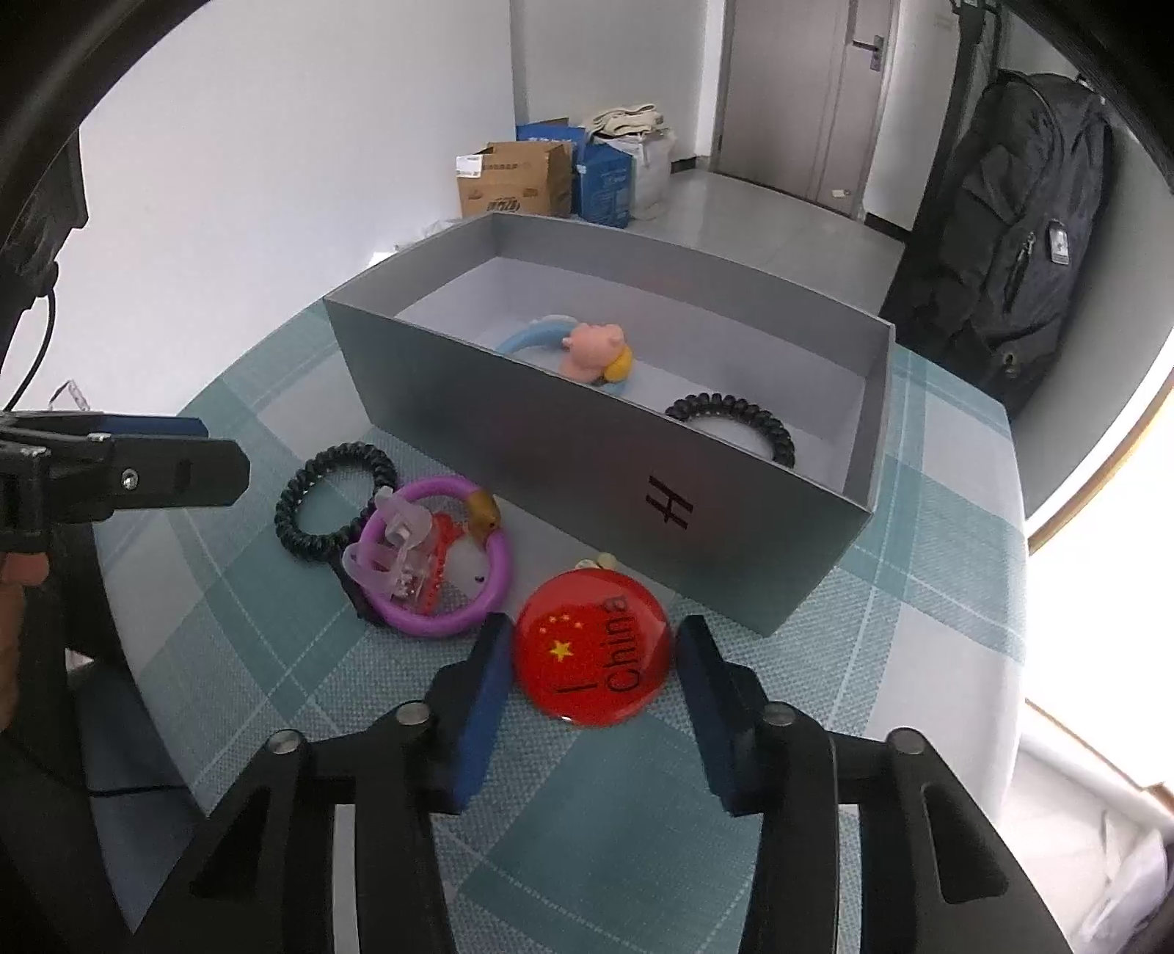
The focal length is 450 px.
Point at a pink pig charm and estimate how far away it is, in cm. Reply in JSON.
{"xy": [593, 346], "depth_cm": 17.0}
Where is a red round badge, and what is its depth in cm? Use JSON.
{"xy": [593, 643], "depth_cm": 11.3}
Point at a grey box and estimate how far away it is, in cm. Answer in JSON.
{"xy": [743, 534], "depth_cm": 10.0}
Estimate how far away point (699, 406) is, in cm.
17.5
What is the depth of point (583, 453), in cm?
11.1
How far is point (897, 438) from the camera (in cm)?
17.9
